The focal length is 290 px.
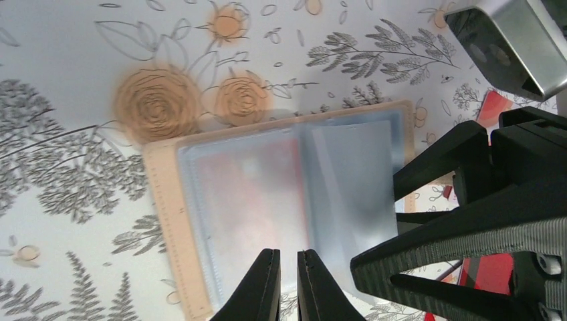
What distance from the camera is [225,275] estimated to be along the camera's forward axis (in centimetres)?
16.8

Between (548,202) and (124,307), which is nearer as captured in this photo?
(548,202)

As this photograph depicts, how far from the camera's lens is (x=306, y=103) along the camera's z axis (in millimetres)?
165

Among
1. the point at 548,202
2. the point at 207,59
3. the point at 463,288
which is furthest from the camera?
the point at 207,59

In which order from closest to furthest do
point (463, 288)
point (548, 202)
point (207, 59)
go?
point (548, 202) < point (463, 288) < point (207, 59)

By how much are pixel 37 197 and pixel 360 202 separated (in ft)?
0.52

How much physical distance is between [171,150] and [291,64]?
3.05 inches

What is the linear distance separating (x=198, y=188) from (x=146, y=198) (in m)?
0.03

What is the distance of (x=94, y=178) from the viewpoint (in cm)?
13.8

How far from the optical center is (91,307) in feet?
0.49

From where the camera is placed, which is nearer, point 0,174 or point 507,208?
point 507,208

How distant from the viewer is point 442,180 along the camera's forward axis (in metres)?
0.21

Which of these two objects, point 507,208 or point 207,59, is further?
point 207,59

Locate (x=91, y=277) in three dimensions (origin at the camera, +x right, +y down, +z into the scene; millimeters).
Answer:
(-99, 60, 146)

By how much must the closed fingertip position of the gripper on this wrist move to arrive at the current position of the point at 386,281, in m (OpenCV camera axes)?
(0.039, 0.015, 0.020)

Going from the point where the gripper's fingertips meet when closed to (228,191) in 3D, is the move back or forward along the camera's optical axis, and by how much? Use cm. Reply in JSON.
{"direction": "forward", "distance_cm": 6.3}

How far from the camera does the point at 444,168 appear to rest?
14.3 cm

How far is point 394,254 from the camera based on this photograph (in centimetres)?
11.0

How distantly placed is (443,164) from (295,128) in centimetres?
7.8

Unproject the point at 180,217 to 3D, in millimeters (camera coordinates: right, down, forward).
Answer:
(-56, 31, 154)

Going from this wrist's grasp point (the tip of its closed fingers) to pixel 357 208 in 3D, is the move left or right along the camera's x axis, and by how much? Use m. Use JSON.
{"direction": "right", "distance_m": 0.038}

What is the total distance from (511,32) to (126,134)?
160 mm

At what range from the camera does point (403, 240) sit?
0.11m

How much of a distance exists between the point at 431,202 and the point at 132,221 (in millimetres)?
195

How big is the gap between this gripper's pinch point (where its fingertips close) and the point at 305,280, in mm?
25

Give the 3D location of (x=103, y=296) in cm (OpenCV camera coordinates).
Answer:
(-9.5, 7.2, 15.0)

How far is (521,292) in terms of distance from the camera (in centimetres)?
10.4
